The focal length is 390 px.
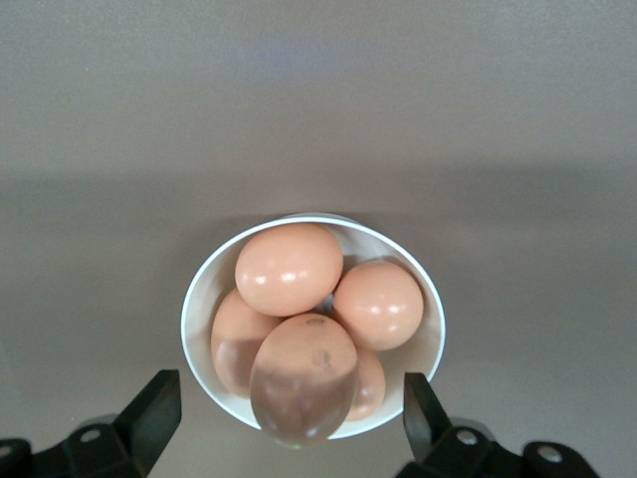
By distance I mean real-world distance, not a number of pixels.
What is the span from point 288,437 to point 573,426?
0.21 meters

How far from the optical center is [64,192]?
0.20 metres

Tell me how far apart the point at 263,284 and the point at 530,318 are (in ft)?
0.52

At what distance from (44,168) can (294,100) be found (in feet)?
0.43

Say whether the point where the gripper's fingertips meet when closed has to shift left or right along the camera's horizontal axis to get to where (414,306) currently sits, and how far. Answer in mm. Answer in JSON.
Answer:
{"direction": "right", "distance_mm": 52}

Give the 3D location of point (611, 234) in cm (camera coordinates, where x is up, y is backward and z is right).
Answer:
(0.3, -20.1, 15.3)

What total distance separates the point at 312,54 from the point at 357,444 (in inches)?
9.30

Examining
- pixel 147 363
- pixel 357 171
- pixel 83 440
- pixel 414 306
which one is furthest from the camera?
pixel 147 363

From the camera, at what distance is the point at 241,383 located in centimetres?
17.6

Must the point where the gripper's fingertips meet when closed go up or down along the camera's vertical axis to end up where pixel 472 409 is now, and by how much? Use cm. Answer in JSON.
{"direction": "down", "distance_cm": 4.8}

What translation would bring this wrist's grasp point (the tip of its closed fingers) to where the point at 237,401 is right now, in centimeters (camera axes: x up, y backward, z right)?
(-1.9, -2.5, -3.0)

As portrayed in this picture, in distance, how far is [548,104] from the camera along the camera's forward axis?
0.587 ft

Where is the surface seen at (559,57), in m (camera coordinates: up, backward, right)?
(0.083, -0.172, 0.108)

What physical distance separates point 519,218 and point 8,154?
26.2 centimetres

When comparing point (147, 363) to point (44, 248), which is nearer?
point (44, 248)

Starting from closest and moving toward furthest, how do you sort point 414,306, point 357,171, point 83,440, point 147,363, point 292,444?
1. point 83,440
2. point 292,444
3. point 414,306
4. point 357,171
5. point 147,363

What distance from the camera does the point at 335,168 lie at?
0.627 feet

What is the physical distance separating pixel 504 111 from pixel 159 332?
0.722 feet

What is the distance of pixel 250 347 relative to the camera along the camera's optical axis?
172 mm

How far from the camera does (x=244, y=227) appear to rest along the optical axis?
7.98 inches

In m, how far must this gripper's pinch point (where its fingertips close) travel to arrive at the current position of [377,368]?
0.04

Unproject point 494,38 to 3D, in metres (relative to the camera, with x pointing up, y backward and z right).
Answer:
(0.090, -0.170, 0.077)

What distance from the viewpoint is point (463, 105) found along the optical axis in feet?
0.59

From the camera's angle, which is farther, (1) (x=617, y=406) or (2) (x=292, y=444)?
(1) (x=617, y=406)

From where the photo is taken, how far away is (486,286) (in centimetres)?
21.2

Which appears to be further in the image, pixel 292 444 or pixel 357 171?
pixel 357 171

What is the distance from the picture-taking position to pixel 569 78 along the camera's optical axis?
0.17 m
